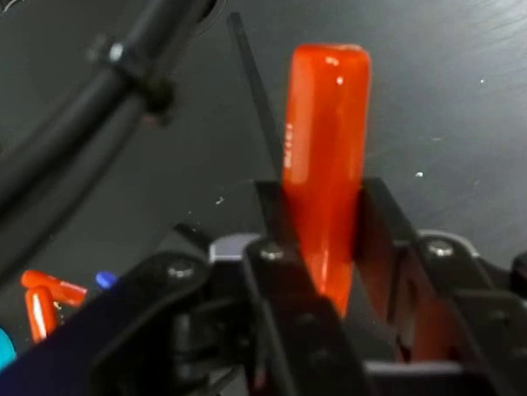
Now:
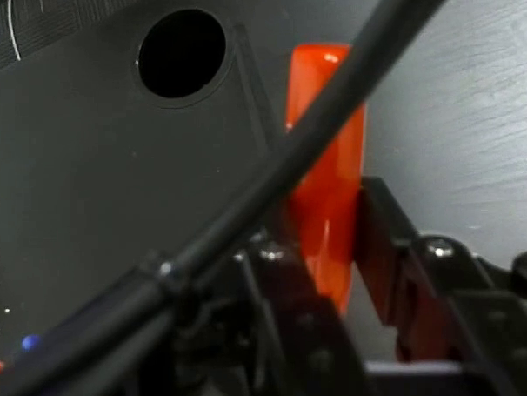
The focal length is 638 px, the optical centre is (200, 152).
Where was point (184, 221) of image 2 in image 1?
[197, 141]
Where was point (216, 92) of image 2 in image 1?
[215, 25]
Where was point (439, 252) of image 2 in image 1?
on the gripper
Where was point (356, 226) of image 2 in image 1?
on the gripper
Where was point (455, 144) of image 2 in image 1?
[422, 68]
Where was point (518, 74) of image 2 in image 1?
[477, 4]
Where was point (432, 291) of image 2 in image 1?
on the gripper
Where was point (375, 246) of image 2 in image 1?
on the gripper
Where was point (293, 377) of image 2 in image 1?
on the gripper
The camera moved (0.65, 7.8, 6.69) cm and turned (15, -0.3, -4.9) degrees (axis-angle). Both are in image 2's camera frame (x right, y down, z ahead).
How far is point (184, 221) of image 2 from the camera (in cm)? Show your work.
Same point in image 1: (197, 141)
Lens distortion: small
Corrected for the turn = (197, 141) rotated by (-15, 0.3, 4.9) degrees = (194, 311)
Disparity in y = 311 - 221 = 90 px
Pixels from centre = 311 - 152 = 159 px
Depth = (focal length * move down - pixels from centre * move ahead) / disparity = (638 * 7.8 - 159 * 6.69) / 90 = (4976.4 - 1063.71) / 90 = 3912.69 / 90 = 43.5 cm
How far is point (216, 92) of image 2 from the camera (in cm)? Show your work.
Same point in image 1: (215, 25)
Lens distortion: small
Corrected for the turn = (215, 25) rotated by (-15, 0.3, 4.9) degrees = (222, 195)
Disparity in y = 195 - 92 = 103 px
Pixels from centre = 195 - 152 = 43 px
Depth = (focal length * move down - pixels from centre * move ahead) / disparity = (638 * 7.8 - 43 * 6.69) / 103 = (4976.4 - 287.67) / 103 = 4688.73 / 103 = 45.5 cm
